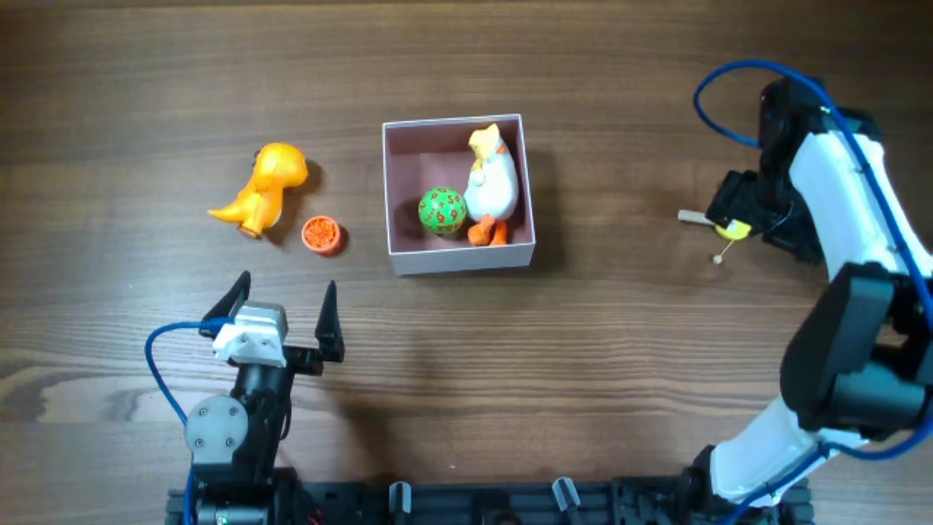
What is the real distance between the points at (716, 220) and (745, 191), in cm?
4.8
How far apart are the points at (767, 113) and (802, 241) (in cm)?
15.2
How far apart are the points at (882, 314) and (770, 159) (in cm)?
24.5
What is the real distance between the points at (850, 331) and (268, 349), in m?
0.53
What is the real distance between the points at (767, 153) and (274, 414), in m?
0.56
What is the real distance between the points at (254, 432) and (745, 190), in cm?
61.0
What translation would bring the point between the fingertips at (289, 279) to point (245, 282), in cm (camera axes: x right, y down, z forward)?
-4.9, 0.3, -0.3
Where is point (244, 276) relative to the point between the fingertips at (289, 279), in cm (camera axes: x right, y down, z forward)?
-4.8, -0.3, -0.9
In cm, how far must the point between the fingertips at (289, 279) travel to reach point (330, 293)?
5.6
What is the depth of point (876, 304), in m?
0.46
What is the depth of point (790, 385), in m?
0.52
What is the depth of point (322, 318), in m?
0.71
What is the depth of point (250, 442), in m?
0.61
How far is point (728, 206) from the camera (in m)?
0.79
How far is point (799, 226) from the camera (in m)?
0.76
